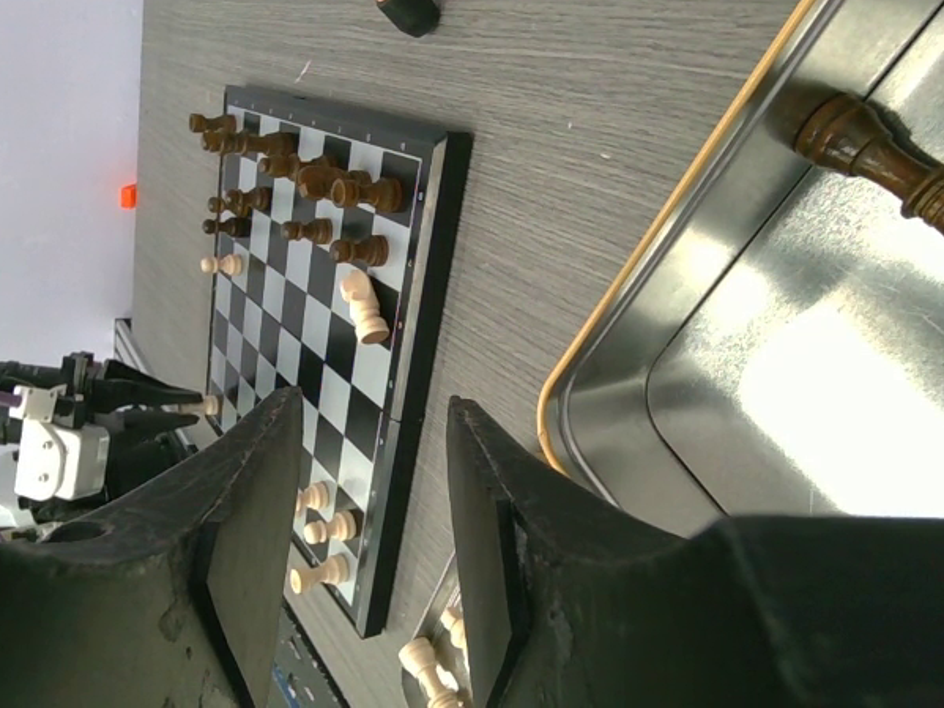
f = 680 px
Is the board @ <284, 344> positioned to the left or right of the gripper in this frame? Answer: Left.
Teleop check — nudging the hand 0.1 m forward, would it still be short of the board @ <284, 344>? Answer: Yes.
